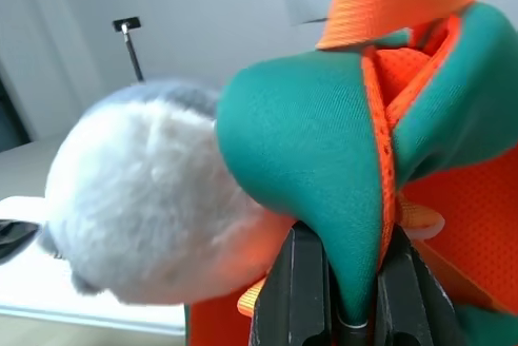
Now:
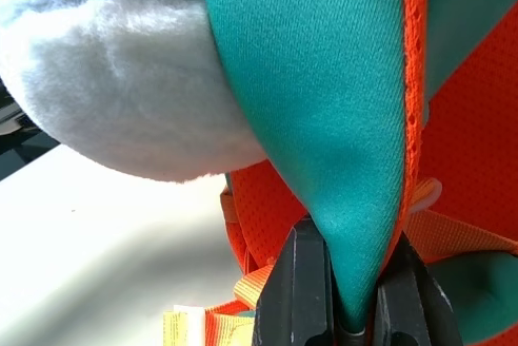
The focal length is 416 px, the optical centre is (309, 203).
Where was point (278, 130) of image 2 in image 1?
moved
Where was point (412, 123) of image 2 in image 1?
moved
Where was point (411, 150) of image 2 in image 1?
moved
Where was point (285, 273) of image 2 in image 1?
on the gripper
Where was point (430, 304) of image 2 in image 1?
on the gripper
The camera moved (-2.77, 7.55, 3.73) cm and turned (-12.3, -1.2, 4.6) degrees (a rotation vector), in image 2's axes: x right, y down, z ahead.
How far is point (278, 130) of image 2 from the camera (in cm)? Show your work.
Match in image 1: it moved, so can't triangulate
Depth by eye ≈ 9.4 cm
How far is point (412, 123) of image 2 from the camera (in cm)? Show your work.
Match in image 1: it moved, so can't triangulate
Depth by eye ≈ 8.0 cm
